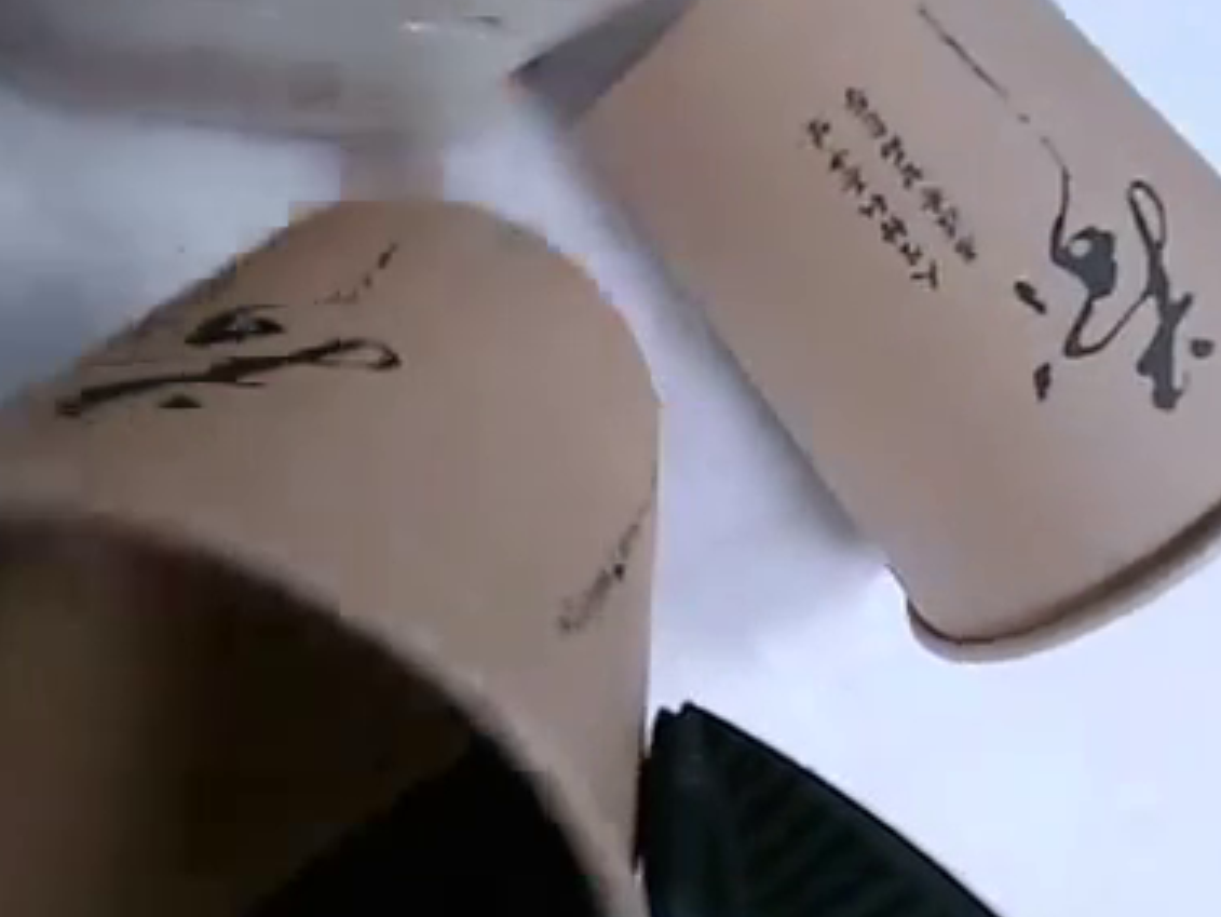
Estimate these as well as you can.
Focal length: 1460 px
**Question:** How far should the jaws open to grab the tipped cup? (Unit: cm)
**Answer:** Approx. 5.8 centimetres

